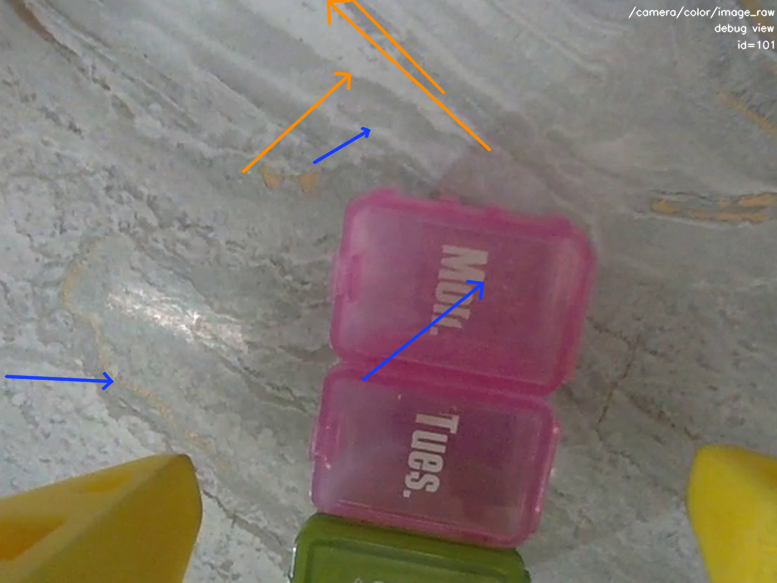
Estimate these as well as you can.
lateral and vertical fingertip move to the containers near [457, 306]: Right 0 inches and up 1 inch.
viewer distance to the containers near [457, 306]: 4 inches.
